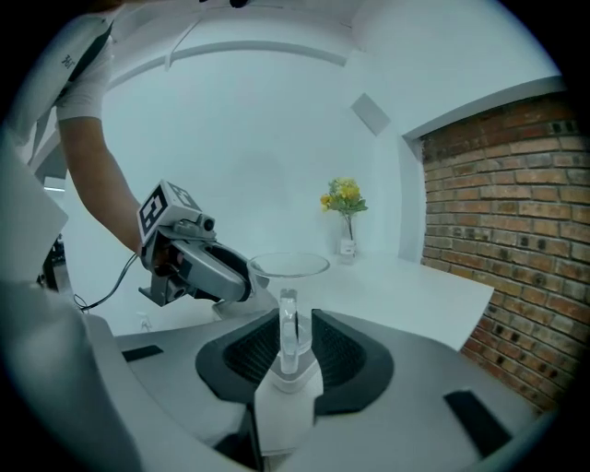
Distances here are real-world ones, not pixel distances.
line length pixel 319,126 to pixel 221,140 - 472 mm
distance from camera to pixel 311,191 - 613 mm
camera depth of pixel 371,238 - 698 mm
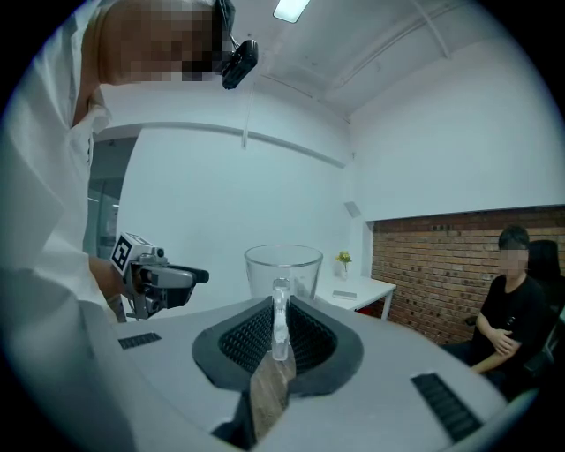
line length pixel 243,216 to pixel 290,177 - 587 mm
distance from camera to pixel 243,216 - 1044 mm
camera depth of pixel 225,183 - 996 mm
